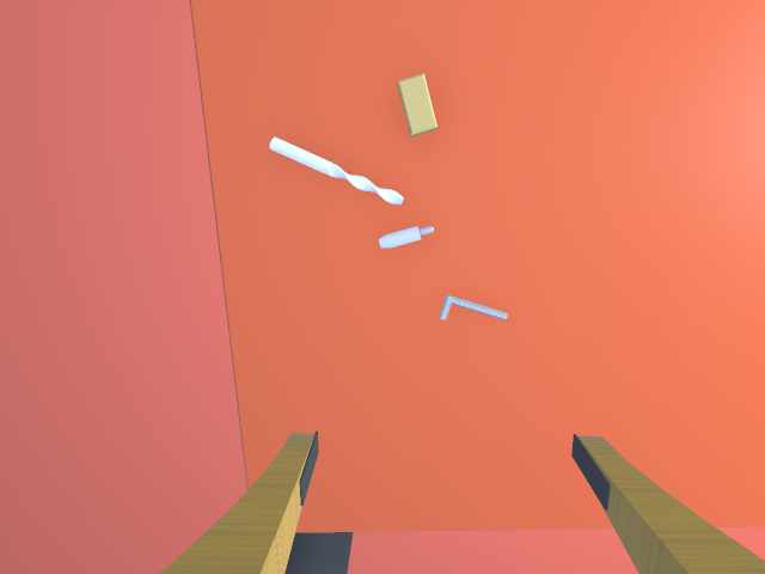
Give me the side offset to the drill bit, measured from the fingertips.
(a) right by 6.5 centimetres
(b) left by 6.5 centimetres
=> (b) left by 6.5 centimetres
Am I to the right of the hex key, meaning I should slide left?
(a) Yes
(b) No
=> (b) No
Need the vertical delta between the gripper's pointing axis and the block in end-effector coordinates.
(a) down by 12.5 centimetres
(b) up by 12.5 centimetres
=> (b) up by 12.5 centimetres
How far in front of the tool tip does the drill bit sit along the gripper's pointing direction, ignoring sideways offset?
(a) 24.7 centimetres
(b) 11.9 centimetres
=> (a) 24.7 centimetres
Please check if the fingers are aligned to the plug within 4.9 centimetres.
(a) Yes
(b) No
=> (a) Yes
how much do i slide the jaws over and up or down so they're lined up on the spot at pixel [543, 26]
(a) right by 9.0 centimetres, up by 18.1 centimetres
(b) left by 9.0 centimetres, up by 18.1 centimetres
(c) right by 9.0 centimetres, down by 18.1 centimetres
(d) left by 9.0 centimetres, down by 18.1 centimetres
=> (a) right by 9.0 centimetres, up by 18.1 centimetres
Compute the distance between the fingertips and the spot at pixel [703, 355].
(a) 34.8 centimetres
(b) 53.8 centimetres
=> (a) 34.8 centimetres
